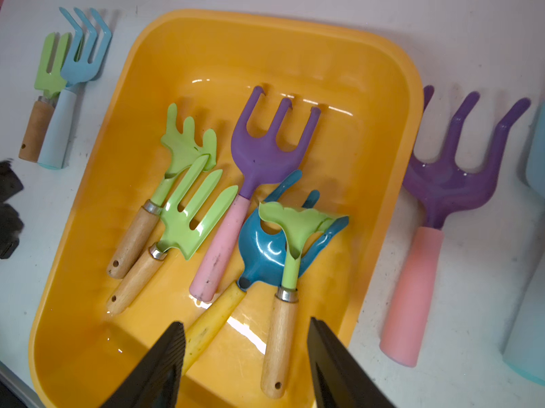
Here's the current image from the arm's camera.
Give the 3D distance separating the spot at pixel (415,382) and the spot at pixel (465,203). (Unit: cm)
My estimate is 14.5 centimeters.
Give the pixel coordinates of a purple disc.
I don't see any purple disc in this image.
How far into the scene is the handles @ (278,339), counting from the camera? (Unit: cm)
I'd estimate 20.8 centimeters.
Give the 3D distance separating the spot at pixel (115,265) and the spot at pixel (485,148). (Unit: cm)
Just about 37.9 centimeters.
